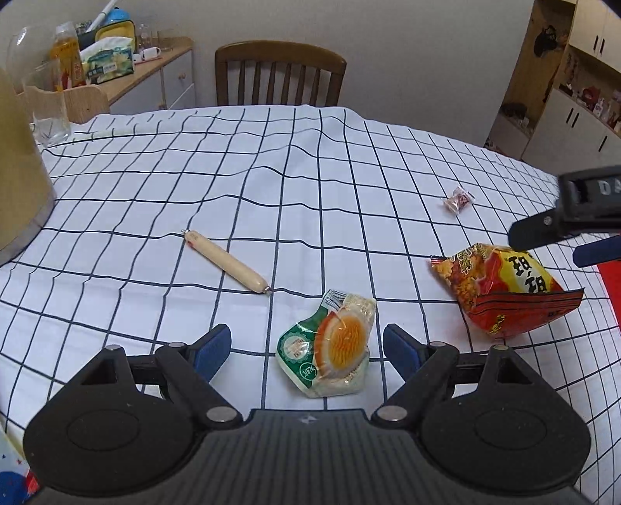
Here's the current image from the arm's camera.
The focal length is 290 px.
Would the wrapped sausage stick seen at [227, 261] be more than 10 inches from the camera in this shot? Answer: no
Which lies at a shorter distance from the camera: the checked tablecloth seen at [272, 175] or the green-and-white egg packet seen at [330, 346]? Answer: the green-and-white egg packet
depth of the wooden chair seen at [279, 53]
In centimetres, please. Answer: 77.4 centimetres
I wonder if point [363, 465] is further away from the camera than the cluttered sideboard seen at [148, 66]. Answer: no
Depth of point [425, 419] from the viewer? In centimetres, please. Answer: 5.4 centimetres
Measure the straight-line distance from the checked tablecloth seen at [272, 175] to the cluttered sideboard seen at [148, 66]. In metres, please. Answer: 0.598 metres
